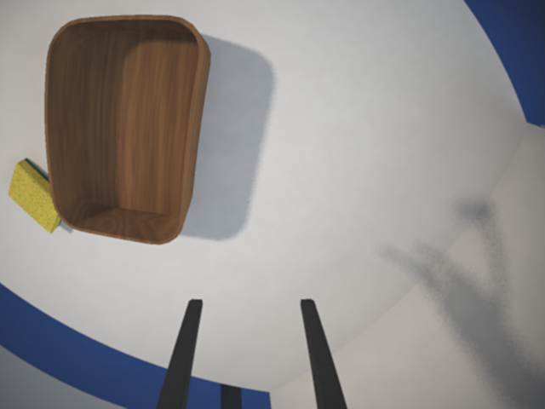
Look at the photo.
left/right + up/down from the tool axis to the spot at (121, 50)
13.7 cm left / 14.7 cm up
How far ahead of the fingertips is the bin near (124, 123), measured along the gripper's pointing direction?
17.8 cm
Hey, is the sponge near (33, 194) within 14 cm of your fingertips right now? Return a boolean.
false
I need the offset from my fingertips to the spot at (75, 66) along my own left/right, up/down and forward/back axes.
19.1 cm left / 13.9 cm up / 16.4 cm forward
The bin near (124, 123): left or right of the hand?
left
